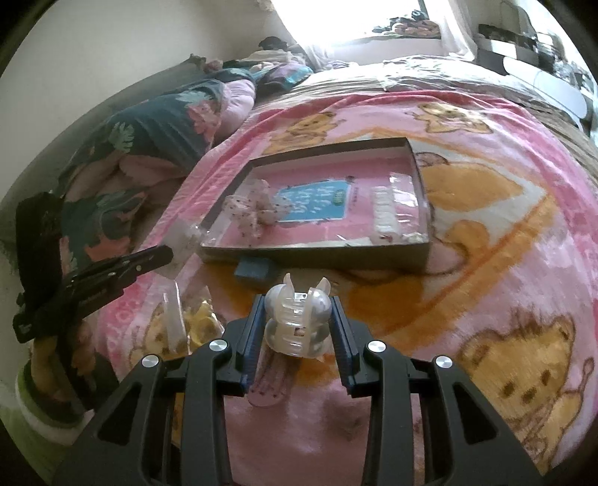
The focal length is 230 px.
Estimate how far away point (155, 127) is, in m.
0.459
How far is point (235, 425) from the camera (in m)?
0.156
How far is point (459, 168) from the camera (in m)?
0.275
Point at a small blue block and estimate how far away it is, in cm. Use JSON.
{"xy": [252, 272], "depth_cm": 24.4}
